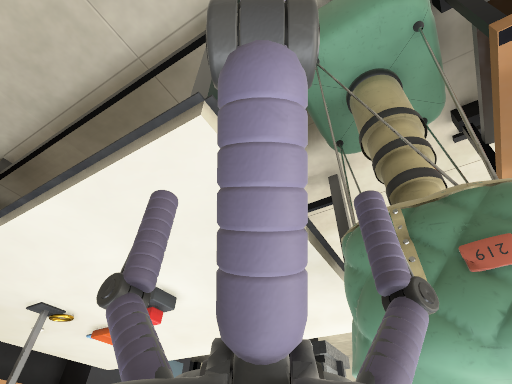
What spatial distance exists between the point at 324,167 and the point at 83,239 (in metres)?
1.134

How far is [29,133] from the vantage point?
1.425 meters

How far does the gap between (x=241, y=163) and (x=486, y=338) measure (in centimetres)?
48.0

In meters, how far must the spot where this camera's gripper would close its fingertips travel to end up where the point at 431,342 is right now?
0.408

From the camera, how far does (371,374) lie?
0.087 m

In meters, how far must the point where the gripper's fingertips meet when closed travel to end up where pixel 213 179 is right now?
0.439

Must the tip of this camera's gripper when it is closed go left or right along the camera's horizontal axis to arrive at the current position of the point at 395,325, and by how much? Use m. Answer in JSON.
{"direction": "right", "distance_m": 0.042}

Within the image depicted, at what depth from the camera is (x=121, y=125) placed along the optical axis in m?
1.380

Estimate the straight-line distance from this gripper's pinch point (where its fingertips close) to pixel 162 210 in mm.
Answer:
54

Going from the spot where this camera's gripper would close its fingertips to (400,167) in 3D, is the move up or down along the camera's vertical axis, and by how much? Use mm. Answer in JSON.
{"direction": "up", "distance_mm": 40}

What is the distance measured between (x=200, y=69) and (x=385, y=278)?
0.659 meters

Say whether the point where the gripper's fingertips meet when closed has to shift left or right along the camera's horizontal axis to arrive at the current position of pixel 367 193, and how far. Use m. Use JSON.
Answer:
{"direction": "right", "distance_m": 0.048}

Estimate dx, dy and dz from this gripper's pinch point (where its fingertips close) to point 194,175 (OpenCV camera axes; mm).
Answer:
(-115, -13, 425)

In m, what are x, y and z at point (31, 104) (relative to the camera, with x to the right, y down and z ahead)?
(-0.957, -0.373, 1.310)

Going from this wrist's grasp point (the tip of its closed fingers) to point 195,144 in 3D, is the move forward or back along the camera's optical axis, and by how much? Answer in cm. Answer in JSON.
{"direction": "forward", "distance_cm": 37.1}

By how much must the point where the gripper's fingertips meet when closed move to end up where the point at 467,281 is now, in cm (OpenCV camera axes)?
(27.7, 13.6, 27.6)

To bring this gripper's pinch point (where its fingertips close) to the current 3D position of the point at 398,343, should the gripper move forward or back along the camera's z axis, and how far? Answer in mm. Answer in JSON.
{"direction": "back", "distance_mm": 36}

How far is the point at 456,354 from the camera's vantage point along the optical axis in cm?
38.7

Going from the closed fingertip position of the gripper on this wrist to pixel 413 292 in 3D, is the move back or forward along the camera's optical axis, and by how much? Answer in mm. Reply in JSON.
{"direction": "back", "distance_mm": 20}

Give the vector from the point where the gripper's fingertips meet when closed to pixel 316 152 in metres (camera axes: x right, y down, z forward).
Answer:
(0.286, -0.172, 1.338)
